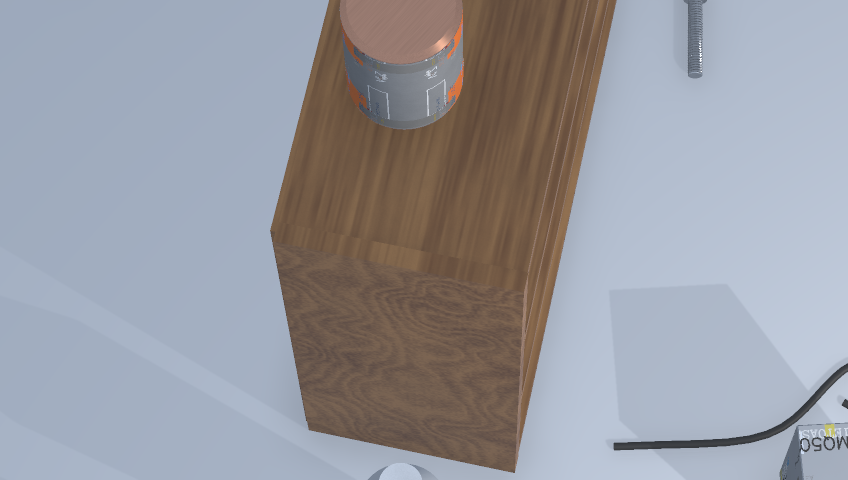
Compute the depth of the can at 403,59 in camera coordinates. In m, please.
The camera is 1.69 metres from the can at 403,59.
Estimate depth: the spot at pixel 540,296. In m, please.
Depth: 2.03 metres.
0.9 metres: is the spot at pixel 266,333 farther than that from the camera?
yes
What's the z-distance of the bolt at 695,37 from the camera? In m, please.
Somewhere near 2.24 metres.
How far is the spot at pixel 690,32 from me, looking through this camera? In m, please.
About 2.24 metres.
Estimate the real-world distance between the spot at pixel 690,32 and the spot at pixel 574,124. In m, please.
That's roughly 0.21 metres.
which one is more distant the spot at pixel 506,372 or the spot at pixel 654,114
I'd go with the spot at pixel 654,114.
